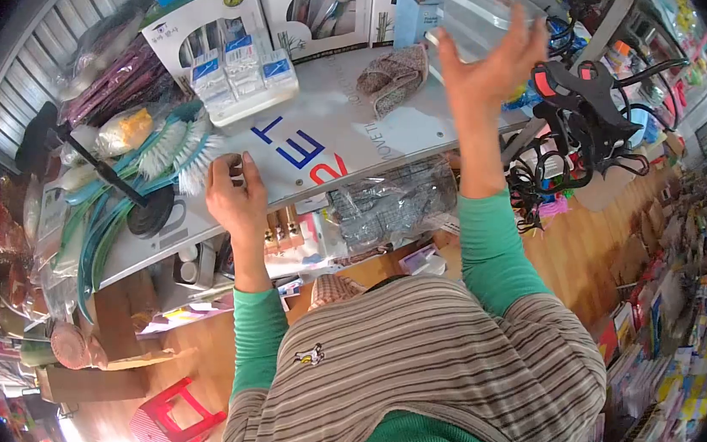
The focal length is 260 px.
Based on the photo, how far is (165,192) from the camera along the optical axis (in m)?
0.35

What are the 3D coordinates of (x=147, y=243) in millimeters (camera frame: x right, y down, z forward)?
(-345, 37, 336)

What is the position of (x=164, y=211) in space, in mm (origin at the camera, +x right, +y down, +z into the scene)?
(-307, -17, 345)

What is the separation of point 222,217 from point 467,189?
308mm

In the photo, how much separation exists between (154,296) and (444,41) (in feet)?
3.24

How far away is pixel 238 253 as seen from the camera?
0.33 meters

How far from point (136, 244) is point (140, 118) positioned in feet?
0.70

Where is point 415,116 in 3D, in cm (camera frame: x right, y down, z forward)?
(10.2, -17.3, 40.2)

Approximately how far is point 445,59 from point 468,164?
0.403ft

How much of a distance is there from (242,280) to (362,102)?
0.34 meters

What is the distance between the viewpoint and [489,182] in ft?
0.94

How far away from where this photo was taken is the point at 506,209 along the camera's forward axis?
11.66 inches

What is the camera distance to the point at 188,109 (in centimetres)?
36.4

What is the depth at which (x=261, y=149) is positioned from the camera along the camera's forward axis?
15.20 inches

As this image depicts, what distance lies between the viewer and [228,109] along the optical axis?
35.3 centimetres

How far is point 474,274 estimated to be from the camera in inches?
12.65

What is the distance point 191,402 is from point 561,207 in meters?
2.33

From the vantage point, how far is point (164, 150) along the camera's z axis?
326mm
